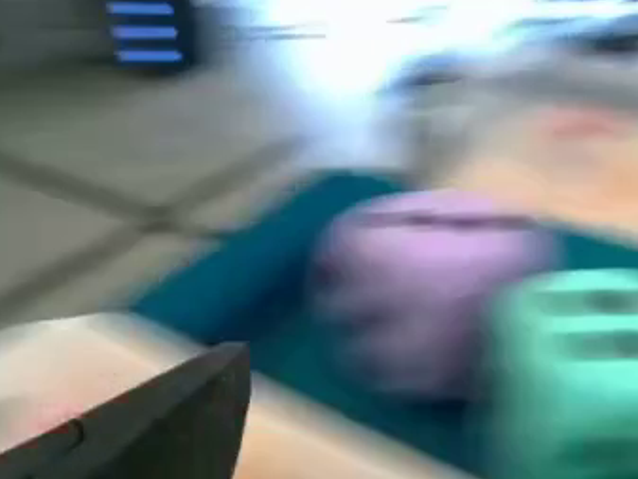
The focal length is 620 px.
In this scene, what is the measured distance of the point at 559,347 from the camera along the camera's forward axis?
0.662 feet

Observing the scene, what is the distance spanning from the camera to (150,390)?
0.086m

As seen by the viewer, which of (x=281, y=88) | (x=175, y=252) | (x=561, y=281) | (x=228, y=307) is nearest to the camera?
(x=561, y=281)

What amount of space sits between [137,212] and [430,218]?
6.974 ft

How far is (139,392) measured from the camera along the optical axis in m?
0.086

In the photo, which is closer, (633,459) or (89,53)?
(633,459)

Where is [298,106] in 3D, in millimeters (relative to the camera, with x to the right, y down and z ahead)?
(-90, -652, 3100)

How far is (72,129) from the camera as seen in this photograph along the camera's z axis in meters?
2.963

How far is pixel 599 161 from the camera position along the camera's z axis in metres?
0.493

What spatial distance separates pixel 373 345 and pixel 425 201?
74 millimetres

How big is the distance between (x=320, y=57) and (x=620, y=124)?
3372 mm

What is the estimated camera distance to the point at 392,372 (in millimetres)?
288

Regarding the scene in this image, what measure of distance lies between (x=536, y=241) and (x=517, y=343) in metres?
0.075

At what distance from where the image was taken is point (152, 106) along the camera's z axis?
3194 mm

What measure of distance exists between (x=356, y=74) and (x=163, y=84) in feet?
3.418

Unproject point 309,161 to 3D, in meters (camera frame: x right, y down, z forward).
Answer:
(-0.029, -0.318, 2.579)

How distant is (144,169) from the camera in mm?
2594

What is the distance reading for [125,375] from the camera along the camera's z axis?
0.762ft

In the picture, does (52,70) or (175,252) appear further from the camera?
(52,70)

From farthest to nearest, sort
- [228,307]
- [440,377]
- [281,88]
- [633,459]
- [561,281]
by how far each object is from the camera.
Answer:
[281,88]
[228,307]
[440,377]
[561,281]
[633,459]

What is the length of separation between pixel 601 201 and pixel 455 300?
254mm

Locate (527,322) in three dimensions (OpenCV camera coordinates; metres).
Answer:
(0.077, 0.031, 0.217)

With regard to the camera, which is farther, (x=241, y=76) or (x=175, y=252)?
(x=241, y=76)
